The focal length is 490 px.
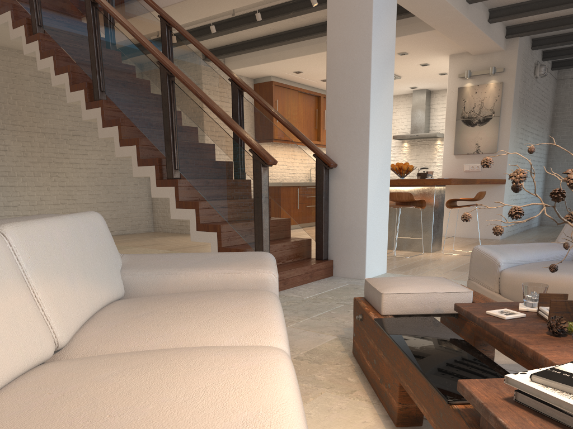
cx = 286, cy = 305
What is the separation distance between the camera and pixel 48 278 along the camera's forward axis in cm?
148

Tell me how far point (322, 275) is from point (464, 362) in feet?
10.2

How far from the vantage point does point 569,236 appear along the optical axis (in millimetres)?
2858

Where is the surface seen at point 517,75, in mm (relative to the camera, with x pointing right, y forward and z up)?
(3413, 7195, 3392)

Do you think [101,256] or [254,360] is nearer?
[254,360]

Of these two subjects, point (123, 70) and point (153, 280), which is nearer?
point (153, 280)

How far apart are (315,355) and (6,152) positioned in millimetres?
6951

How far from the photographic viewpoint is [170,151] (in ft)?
14.1

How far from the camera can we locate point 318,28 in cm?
681

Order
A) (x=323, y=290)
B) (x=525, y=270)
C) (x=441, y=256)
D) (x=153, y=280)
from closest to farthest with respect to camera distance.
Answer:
(x=153, y=280) → (x=525, y=270) → (x=323, y=290) → (x=441, y=256)

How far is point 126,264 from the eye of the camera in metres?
2.28

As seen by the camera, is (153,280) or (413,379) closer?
(413,379)

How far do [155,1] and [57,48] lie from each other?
128 centimetres

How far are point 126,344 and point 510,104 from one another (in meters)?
7.56

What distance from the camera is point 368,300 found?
2.35m

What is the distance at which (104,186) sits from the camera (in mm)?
8673

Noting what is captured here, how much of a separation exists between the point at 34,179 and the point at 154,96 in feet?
14.3

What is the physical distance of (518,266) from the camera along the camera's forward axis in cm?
261

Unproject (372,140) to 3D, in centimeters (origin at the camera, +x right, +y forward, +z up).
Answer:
(76, 427, 144)

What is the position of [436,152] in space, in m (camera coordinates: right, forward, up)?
(3.27, 10.66, 3.35)

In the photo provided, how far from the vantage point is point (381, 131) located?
4.37 meters

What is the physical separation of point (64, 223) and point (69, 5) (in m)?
4.27

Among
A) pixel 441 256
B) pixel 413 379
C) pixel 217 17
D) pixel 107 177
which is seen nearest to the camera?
pixel 413 379
